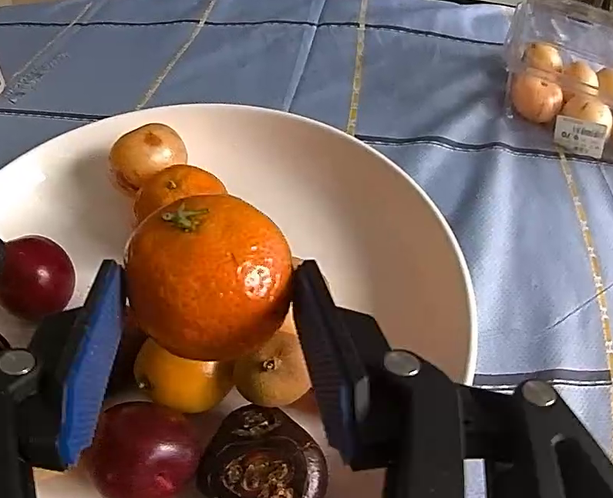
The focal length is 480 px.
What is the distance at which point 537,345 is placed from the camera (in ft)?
0.687

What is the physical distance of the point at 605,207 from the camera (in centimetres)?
26.5

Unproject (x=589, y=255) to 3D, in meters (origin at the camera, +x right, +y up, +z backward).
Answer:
(0.166, -0.012, -0.242)

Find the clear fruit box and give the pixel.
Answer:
(608,85)

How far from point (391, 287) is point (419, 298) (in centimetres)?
1.7

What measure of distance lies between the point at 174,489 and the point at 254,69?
0.314m

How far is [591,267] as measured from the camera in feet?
0.775

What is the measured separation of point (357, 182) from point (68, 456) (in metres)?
0.200

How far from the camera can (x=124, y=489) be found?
13.3cm

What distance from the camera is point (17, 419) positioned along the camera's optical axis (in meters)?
0.064

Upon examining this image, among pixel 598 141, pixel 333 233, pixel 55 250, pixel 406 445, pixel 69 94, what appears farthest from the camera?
pixel 69 94

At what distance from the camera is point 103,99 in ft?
1.087

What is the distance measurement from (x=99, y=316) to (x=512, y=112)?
0.323 meters

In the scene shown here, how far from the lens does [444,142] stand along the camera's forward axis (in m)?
0.301

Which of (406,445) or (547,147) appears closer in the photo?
(406,445)

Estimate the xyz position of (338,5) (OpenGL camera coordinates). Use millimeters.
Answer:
(40, 238, -428)

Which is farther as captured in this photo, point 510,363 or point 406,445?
point 510,363

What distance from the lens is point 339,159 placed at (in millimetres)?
248
